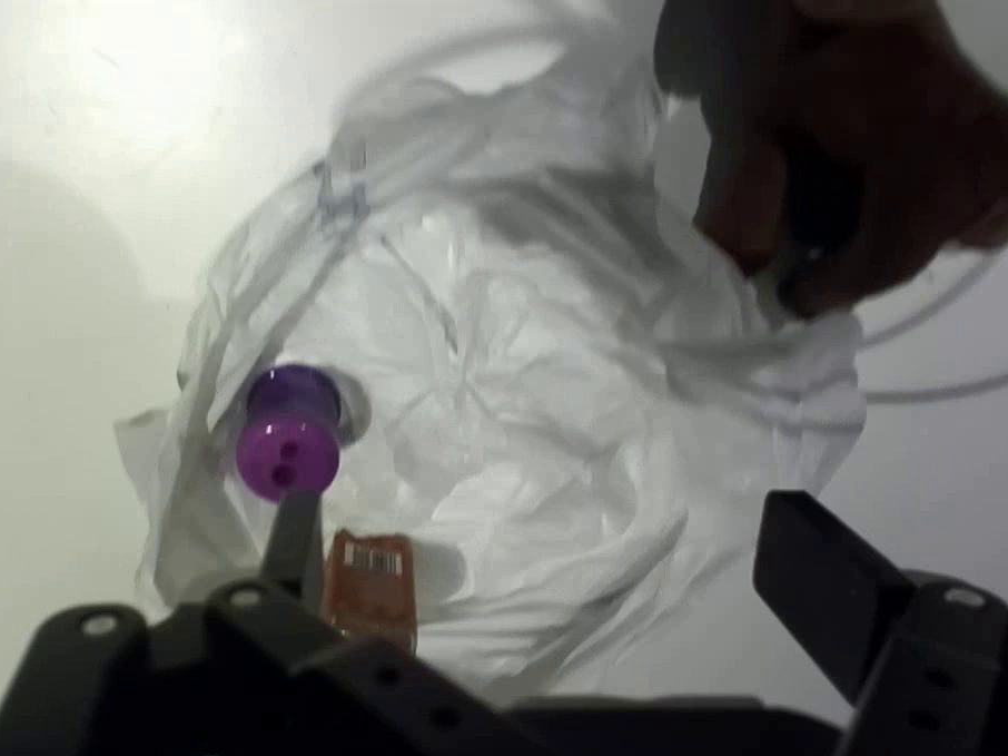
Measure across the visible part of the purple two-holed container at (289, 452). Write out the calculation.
Actual size ≈ 4.0 cm
Edges: (242, 431), (336, 434)
Size in the image = sqrt((336 - 242)^2 + (434 - 431)^2) = 94 px
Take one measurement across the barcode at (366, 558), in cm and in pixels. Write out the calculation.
Actual size ≈ 3.1 cm
Edges: (344, 553), (403, 566)
Size in the image = sqrt((403 - 344)^2 + (566 - 553)^2) = 60 px
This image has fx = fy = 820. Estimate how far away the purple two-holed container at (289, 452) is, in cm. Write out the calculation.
Depth = focal length * actual size / size in the image = 820 * 4.0 / 94 = 34.9 cm
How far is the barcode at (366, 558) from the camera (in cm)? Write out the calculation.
Depth = focal length * actual size / size in the image = 820 * 3.1 / 60 = 42.4 cm
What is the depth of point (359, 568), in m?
0.40
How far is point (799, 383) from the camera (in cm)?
34.2
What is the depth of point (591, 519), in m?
0.41
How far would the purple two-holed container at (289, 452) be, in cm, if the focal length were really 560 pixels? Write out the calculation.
Depth = focal length * actual size / size in the image = 560 * 4.0 / 94 = 23.8 cm
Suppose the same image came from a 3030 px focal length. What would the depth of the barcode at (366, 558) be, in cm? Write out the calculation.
Depth = focal length * actual size / size in the image = 3030 * 3.1 / 60 = 156.6 cm
